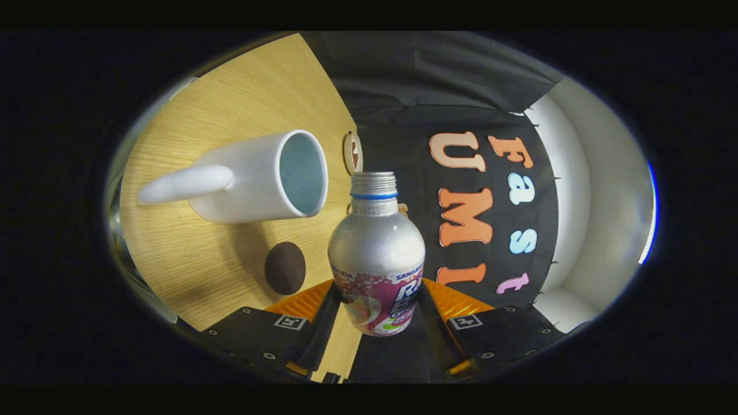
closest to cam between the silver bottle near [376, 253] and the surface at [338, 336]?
silver bottle near [376, 253]

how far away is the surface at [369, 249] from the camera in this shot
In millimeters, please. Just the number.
101

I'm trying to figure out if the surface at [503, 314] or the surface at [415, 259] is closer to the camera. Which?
surface at [503, 314]

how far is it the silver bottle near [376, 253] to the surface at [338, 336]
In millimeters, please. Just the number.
493

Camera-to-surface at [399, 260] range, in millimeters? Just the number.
103

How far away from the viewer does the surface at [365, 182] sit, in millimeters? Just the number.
106

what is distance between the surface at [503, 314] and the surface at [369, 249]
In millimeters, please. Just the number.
89

